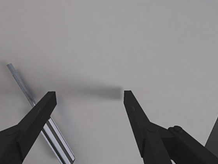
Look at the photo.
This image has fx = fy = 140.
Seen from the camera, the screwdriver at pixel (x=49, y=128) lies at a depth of 137 mm.
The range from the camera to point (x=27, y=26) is 120 mm.
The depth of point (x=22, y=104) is 143 mm.
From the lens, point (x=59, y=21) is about 119 mm away.
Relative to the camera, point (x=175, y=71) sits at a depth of 136 mm.
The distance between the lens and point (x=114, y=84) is 139 mm.
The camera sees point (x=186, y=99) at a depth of 145 mm.
